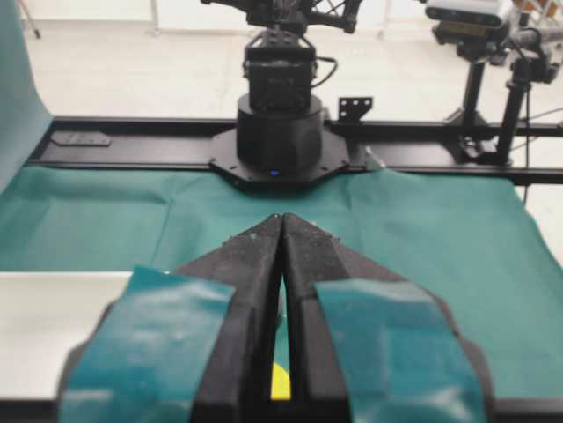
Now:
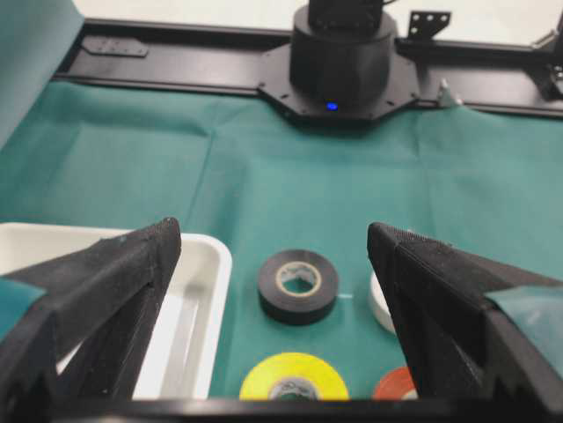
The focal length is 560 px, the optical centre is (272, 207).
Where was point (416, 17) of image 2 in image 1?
[344, 102]
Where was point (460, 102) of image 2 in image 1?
[384, 166]
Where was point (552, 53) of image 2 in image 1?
[461, 126]
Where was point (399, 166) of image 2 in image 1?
[334, 218]
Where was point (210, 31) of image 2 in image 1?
[167, 121]
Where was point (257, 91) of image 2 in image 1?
[209, 165]
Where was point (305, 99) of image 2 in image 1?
[251, 169]
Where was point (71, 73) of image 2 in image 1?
[42, 159]
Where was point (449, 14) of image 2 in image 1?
[371, 99]
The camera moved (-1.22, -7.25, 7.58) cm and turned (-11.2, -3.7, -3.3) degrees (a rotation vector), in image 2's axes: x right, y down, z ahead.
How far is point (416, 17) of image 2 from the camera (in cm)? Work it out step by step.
In image 1: (344, 102)
Lens distortion: small
Corrected for the turn = (344, 102) rotated by (11.2, 3.7, 3.3) degrees = (396, -13)
Disparity in y = -13 - 17 = -30 px
Pixels from centre = -13 - 207 = -220 px
Depth = (focal length · move down - pixels from centre · move ahead) / disparity = (560 · (-7.25) - (-220) · 7.58) / (-30) = (-4060 - (-1667.6)) / (-30) = -2392.4 / (-30) = 79.7 cm
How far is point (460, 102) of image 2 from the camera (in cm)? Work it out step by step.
In image 1: (384, 166)
Lens distortion: small
Corrected for the turn = (384, 166) rotated by (11.2, 3.7, 3.3) degrees = (432, 59)
Disparity in y = 59 - 102 = -43 px
Pixels from centre = 59 - 207 = -148 px
Depth = (focal length · move down - pixels from centre · move ahead) / disparity = (560 · (-7.25) - (-148) · 7.58) / (-43) = (-4060 - (-1121.84)) / (-43) = -2938.16 / (-43) = 68.3 cm
